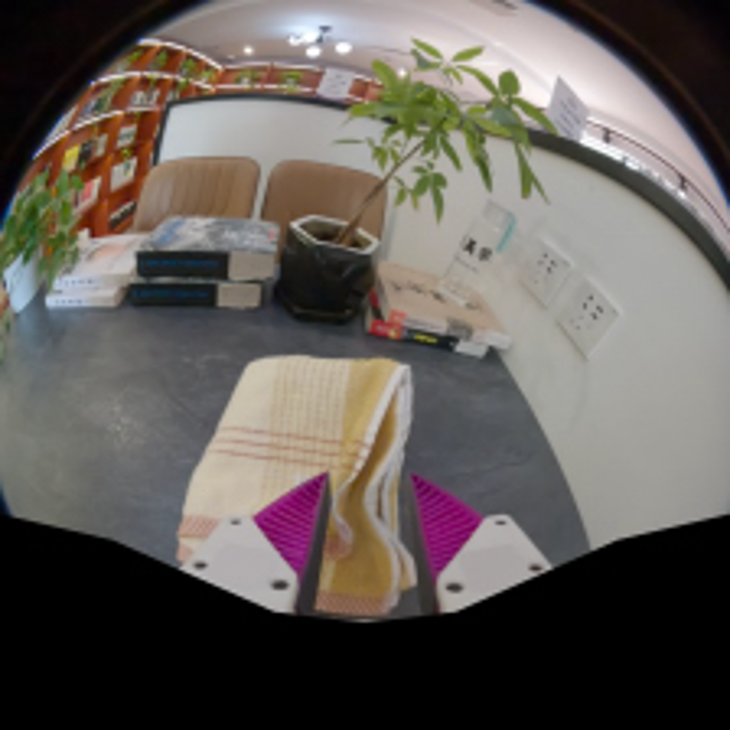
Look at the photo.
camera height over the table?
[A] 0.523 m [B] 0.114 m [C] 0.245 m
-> C
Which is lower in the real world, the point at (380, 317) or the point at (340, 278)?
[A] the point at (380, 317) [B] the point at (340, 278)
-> A
